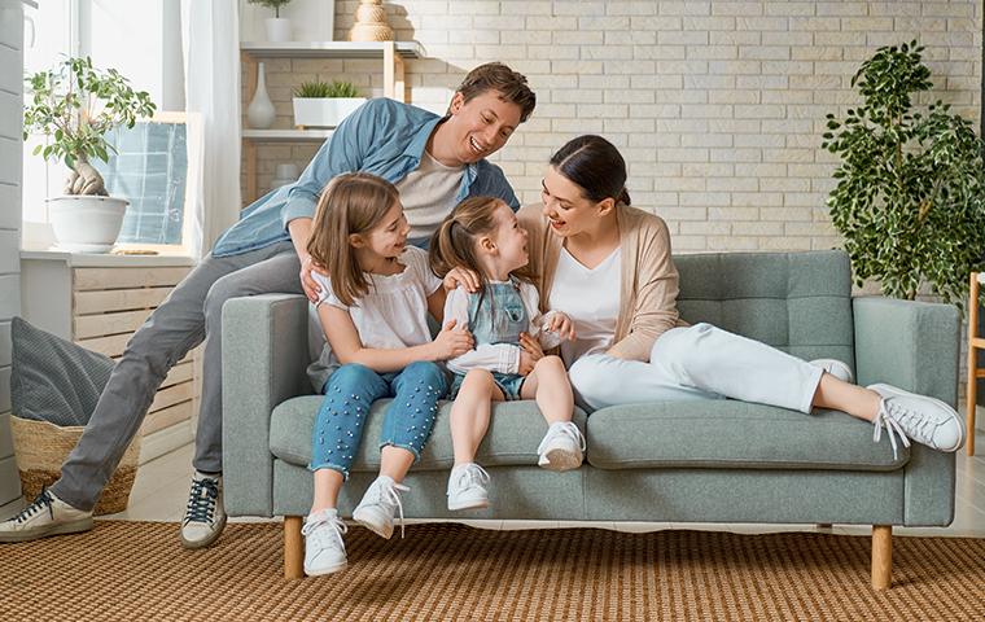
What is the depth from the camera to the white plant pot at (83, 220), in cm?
400.0
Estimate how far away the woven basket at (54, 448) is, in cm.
316.8
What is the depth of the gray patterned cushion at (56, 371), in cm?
322.7
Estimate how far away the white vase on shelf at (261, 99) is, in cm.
590.6
